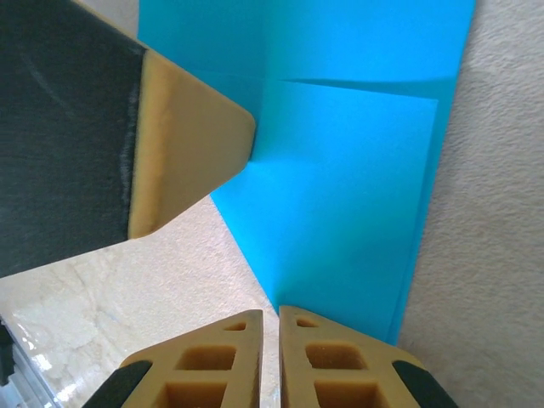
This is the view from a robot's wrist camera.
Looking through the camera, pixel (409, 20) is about 0.065m away.
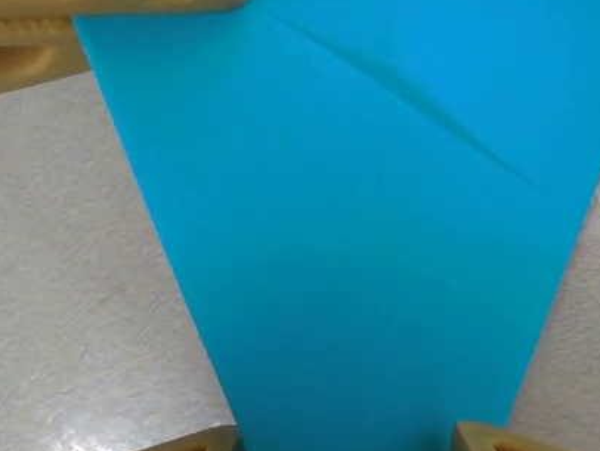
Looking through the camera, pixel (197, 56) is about 0.078m away.
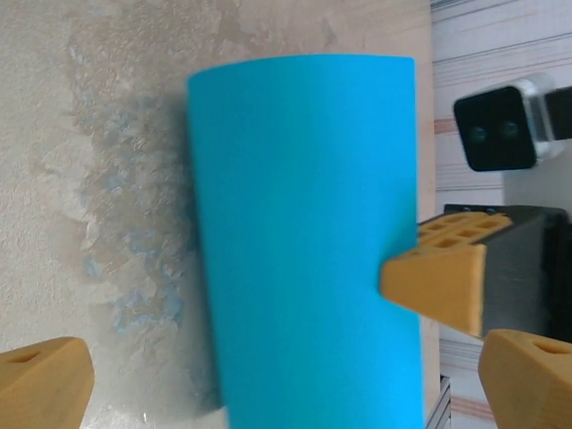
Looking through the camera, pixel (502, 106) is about 0.186m away.
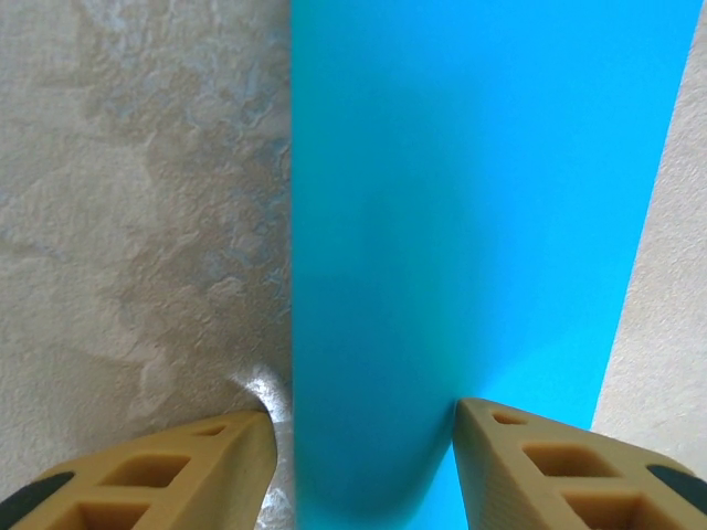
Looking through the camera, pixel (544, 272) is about 0.097m away.
